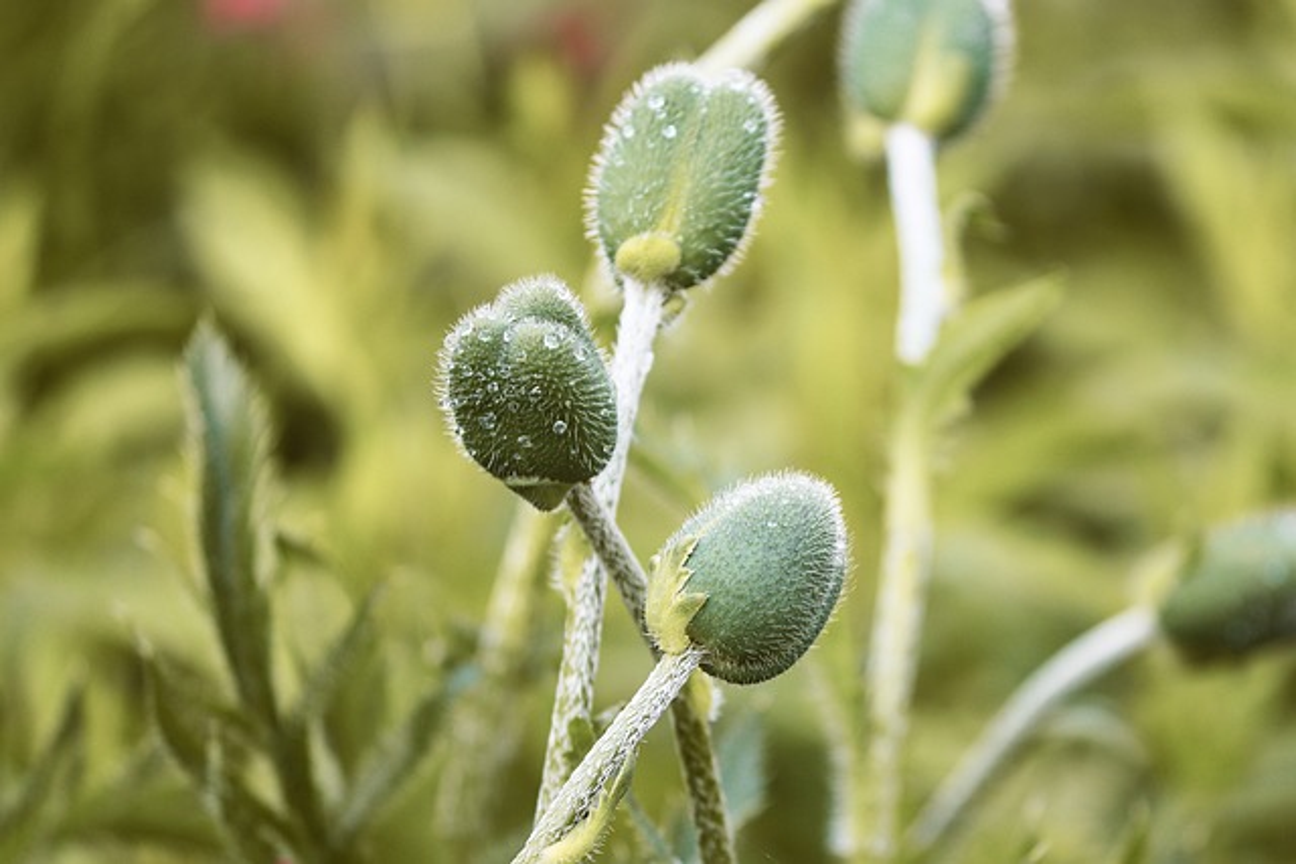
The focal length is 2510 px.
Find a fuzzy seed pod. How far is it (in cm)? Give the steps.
Position in the image: (529, 391)
Edges: (507, 288), (555, 506)
Span in pixels = √((555 - 507)² + (506 - 288)²) = 223 px
True span ≈ 2.7 cm
Distance from the camera = focal length · true span / span in pixels = 2510 · 2.7 / 223 = 30.4 cm
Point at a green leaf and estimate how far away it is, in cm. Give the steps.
Position in the image: (233, 510)
Edges: (209, 324), (266, 725)
Span in pixels = √((266 - 209)² + (725 - 324)²) = 405 px
True span ≈ 6.1 cm
Distance from the camera = focal length · true span / span in pixels = 2510 · 6.1 / 405 = 37.8 cm
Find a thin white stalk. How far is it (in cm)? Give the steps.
Position in the image: (594, 575)
Edges: (537, 814), (646, 288)
Span in pixels = √((646 - 537)² + (814 - 288)²) = 537 px
True span ≈ 6.7 cm
Distance from the camera = focal length · true span / span in pixels = 2510 · 6.7 / 537 = 31.3 cm
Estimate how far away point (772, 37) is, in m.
0.418
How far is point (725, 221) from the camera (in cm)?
33.5
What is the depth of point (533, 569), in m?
0.415
